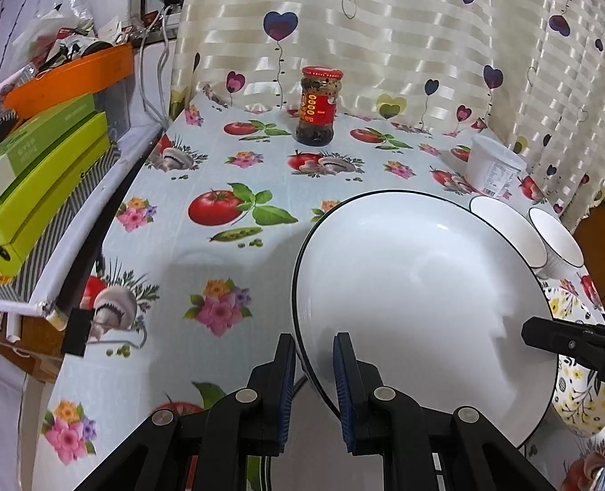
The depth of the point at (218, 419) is 6 centimeters.
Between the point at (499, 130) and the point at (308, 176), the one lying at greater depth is the point at (499, 130).
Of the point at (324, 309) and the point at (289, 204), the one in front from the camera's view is the point at (324, 309).
